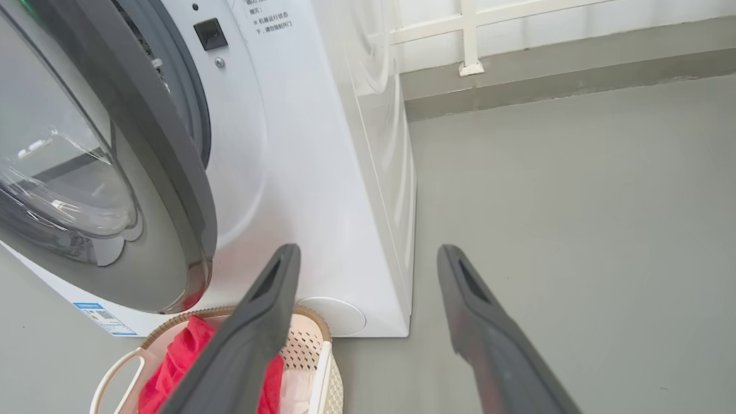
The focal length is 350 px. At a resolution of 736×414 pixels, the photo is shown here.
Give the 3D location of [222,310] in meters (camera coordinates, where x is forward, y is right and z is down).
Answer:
(0.484, -0.206, 0.147)

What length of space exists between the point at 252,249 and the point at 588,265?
20.44 inches

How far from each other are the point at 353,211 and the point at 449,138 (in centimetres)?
66.3

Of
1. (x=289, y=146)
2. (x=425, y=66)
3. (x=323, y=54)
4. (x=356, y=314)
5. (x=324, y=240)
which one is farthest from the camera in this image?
(x=425, y=66)

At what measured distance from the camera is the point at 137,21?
0.275 m

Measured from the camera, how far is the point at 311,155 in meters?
0.327

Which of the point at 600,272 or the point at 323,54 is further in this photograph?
the point at 600,272

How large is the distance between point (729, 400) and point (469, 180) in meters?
0.533

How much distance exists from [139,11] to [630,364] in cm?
66.3

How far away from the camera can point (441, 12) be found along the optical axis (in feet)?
3.382

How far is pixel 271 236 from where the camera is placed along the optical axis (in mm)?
407

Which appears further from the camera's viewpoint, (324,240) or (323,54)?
(324,240)

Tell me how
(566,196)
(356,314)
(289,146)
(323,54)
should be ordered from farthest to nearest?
(566,196), (356,314), (289,146), (323,54)

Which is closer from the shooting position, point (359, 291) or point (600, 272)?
point (359, 291)

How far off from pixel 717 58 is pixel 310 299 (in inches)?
47.13

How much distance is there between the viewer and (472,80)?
40.75 inches

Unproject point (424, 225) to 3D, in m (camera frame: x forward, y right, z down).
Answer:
(0.723, 0.118, 0.039)

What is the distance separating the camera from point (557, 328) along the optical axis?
503 millimetres

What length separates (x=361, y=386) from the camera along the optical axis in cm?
50.4

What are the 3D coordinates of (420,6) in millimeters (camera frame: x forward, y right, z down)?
(1028, 160, -609)

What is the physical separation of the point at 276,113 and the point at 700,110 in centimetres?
99.4

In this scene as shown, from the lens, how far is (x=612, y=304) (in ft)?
1.672

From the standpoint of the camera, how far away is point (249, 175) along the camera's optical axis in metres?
0.367
